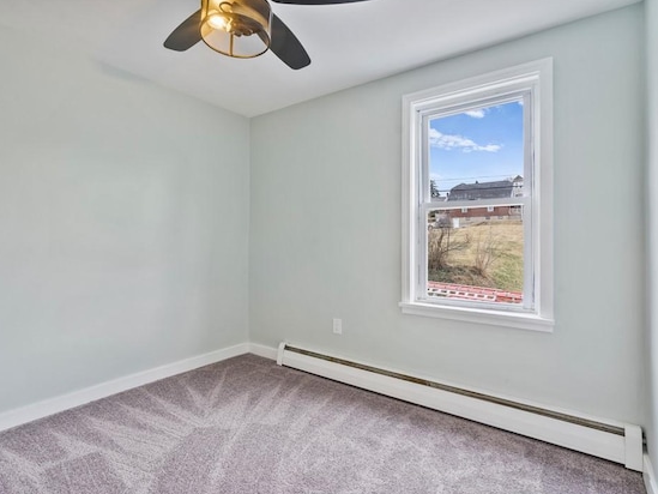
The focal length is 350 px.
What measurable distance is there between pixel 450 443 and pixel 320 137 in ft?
7.75

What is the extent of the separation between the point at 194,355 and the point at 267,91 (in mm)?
2304

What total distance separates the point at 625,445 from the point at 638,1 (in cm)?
220

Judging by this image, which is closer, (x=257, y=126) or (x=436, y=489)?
(x=436, y=489)

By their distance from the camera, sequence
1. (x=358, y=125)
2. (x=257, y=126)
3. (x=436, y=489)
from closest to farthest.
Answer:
(x=436, y=489)
(x=358, y=125)
(x=257, y=126)

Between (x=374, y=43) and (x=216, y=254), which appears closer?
(x=374, y=43)

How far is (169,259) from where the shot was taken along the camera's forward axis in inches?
110

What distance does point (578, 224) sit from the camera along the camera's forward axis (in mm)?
1992

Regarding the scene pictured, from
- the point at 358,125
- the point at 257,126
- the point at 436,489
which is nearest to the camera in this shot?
the point at 436,489

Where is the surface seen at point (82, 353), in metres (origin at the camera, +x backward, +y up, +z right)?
(-2.28, -0.71, -1.66)

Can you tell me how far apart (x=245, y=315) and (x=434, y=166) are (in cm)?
221

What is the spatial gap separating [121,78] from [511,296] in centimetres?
304

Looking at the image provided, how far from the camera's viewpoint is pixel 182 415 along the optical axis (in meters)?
2.17

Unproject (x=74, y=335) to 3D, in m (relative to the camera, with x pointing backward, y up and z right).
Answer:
(-2.24, -0.58, -1.69)

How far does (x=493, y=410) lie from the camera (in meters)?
2.16

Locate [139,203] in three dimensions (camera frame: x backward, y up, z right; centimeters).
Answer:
(-258, 33, -143)

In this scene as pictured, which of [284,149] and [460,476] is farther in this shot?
[284,149]

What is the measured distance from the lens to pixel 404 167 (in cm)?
256

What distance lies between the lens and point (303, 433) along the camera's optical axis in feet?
6.64

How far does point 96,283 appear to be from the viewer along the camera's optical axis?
235cm

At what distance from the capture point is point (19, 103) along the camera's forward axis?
1.99 metres

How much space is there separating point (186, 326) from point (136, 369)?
49 centimetres

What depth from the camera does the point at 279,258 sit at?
10.7 feet
